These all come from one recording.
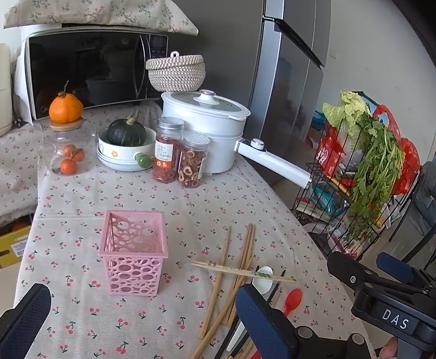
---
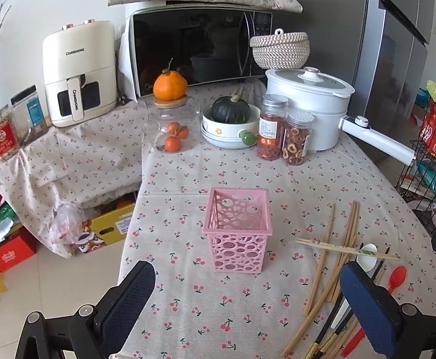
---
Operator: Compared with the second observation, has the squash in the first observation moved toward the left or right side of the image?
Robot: left
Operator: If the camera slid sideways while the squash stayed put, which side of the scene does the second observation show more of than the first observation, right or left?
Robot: left
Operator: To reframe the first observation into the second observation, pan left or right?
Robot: left
